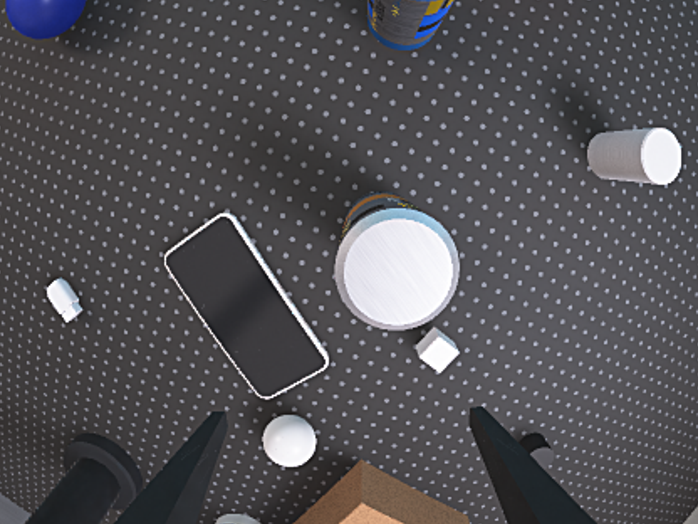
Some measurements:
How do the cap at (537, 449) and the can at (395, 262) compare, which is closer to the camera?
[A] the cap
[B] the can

B

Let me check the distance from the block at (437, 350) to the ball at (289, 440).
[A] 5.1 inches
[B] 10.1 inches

A

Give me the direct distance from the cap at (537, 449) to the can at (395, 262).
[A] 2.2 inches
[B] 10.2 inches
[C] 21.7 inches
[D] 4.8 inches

B

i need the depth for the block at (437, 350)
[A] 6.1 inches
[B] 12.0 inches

B

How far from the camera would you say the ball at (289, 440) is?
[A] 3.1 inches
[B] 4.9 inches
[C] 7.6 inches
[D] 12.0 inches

D

